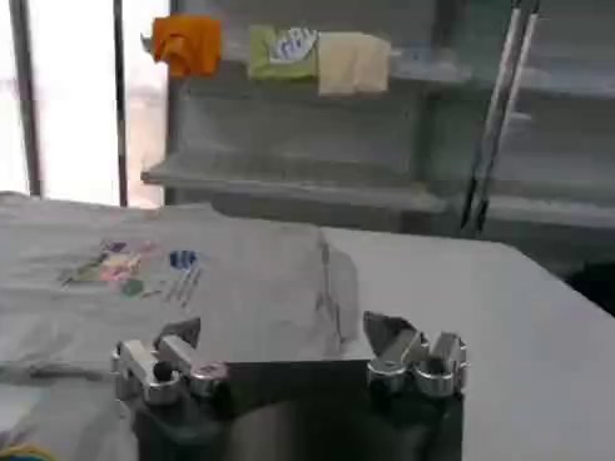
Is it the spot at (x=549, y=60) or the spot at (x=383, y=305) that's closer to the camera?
spot at (x=383, y=305)
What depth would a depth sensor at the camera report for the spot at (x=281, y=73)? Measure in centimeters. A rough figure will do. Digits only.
111
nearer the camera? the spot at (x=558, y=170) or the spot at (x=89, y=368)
spot at (x=89, y=368)
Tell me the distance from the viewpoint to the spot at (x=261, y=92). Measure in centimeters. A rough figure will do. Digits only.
148
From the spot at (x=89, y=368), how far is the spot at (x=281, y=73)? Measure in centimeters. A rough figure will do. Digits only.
97
